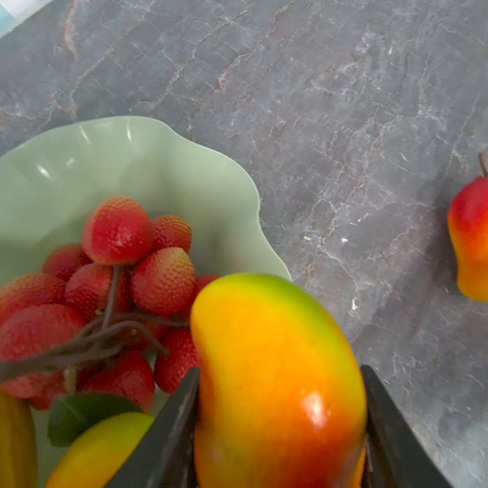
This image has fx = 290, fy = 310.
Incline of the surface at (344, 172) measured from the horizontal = 0 deg
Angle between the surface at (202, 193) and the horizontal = 52 deg
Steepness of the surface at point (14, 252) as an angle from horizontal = 44 deg
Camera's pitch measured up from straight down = 11 deg
